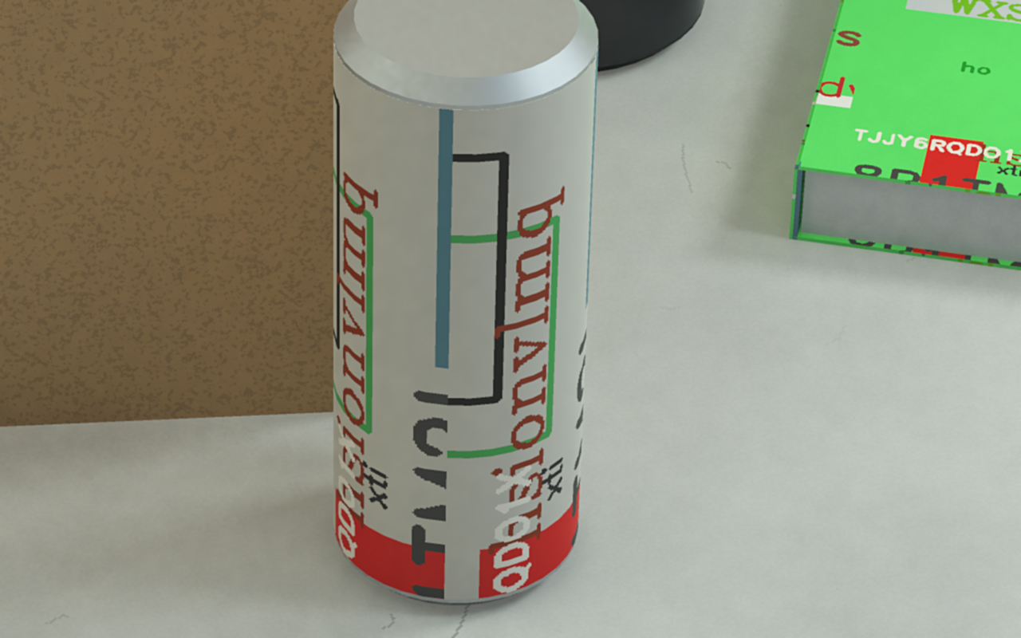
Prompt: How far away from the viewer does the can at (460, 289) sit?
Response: 0.863 metres

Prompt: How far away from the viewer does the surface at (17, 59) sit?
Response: 0.907 metres

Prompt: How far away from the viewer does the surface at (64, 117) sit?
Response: 0.917 metres

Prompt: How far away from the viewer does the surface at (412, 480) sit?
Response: 0.893 metres

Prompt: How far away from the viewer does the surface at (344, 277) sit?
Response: 0.879 metres

